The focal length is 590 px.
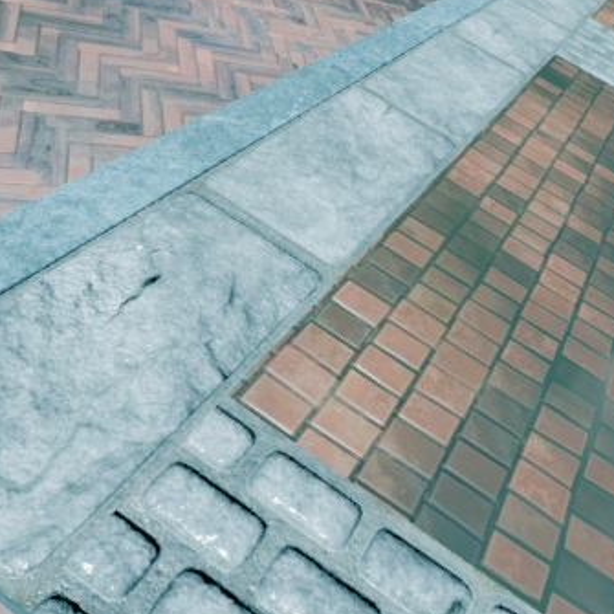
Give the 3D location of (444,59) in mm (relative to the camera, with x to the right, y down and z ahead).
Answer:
(841, -1500, 3456)

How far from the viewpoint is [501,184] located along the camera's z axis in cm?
275

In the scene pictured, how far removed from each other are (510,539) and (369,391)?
1.90 feet

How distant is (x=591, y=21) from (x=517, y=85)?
6.58ft

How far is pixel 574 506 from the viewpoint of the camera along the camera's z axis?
1.69m

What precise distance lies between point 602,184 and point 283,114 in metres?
1.76

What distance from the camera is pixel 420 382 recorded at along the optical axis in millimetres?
1859

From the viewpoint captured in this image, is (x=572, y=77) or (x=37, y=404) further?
(x=572, y=77)

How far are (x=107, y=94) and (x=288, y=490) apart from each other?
197 centimetres

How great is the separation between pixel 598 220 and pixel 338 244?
1474 mm

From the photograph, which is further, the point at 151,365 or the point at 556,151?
the point at 556,151

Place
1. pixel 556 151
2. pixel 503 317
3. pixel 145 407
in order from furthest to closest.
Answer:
pixel 556 151
pixel 503 317
pixel 145 407

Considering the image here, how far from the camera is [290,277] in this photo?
200 cm

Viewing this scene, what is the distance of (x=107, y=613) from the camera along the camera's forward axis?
1.28 meters

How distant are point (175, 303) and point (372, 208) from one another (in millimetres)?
932

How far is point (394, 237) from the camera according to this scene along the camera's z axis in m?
2.30

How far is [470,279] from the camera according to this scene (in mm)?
2244

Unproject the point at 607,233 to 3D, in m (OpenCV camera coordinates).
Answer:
(1.48, -0.36, 2.71)

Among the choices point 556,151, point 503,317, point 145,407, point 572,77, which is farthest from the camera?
point 572,77

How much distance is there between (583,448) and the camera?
1.84m

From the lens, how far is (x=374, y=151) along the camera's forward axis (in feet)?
8.61

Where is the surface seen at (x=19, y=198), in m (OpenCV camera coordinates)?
(-0.98, -0.38, 2.15)

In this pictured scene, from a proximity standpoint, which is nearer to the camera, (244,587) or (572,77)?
(244,587)
